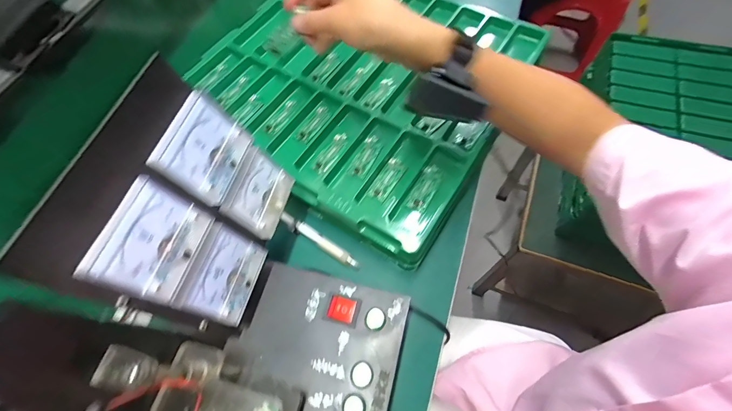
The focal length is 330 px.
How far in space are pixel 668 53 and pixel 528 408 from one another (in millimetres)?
698

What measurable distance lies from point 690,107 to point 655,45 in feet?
1.601

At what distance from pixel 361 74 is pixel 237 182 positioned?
26.3 cm

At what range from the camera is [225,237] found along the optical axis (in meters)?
0.266

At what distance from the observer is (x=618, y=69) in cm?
64.9

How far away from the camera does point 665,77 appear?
0.623 meters

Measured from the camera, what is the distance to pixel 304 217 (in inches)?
15.67

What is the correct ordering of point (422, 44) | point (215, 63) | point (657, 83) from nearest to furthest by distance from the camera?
point (422, 44), point (215, 63), point (657, 83)

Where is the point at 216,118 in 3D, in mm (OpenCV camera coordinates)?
(-117, -68, 261)

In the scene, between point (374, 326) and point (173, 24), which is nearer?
point (374, 326)

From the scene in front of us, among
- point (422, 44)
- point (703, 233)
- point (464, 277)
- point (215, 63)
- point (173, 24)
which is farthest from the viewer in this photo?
point (173, 24)

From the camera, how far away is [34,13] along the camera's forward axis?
54.3cm

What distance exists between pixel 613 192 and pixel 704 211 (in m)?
0.062

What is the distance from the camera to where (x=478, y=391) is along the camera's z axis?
0.394 meters

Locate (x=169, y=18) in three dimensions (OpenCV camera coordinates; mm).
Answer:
(-694, -662, 1179)

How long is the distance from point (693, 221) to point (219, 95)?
503 millimetres

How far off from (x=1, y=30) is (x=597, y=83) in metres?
1.113

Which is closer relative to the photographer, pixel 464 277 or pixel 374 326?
pixel 374 326

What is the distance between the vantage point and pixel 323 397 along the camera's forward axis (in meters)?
0.271

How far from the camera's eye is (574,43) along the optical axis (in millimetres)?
1375

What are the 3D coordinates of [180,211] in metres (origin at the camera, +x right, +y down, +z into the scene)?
(-0.129, 0.004, 0.233)

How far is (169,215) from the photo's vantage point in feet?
0.740

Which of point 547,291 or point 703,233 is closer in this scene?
point 703,233
